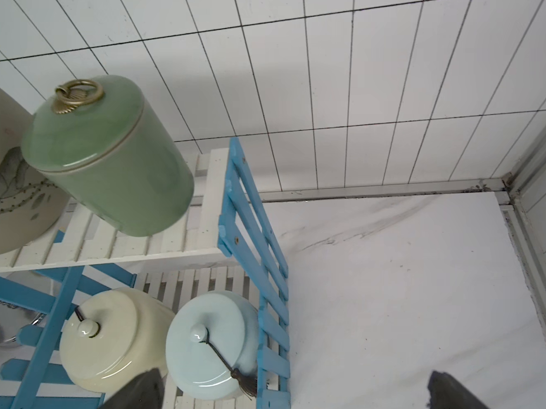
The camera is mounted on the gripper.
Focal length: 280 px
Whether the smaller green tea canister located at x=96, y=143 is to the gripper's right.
no

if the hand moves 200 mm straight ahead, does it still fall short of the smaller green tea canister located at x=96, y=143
no

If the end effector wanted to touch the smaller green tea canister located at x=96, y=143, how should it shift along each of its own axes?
left: 116 mm; up: 58 mm; forward: 102 mm

